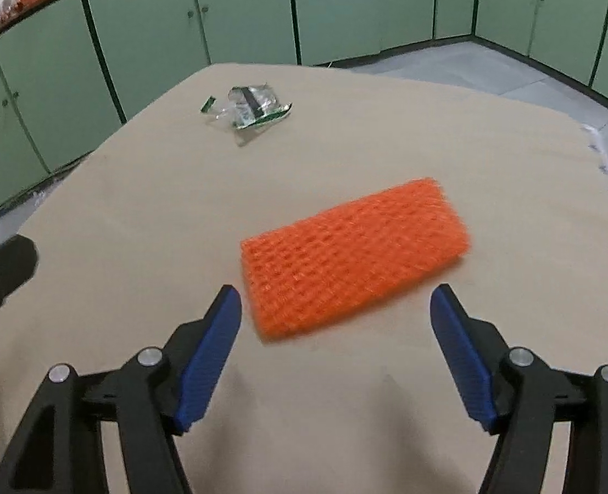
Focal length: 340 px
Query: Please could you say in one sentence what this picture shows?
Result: The picture shows a gripper with blue-padded fingers facing an orange textured rectangular piece on a beige table, with a small shiny wrapper-like item farther back.
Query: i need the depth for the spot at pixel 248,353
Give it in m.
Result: Around 0.179m.
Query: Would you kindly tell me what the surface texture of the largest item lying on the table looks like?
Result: It has a bumpy, woven-looking texture.
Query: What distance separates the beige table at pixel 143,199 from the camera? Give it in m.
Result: Somewhere near 0.271m.
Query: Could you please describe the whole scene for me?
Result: A bright orange, textured rectangular piece lies on a beige tabletop, with a small crumpled clear and green wrapper-like item behind it. Two dark gripper fingers with blue pads reach in from the bottom of the view. Pale green cabinets and a grey floor are visible in the background.
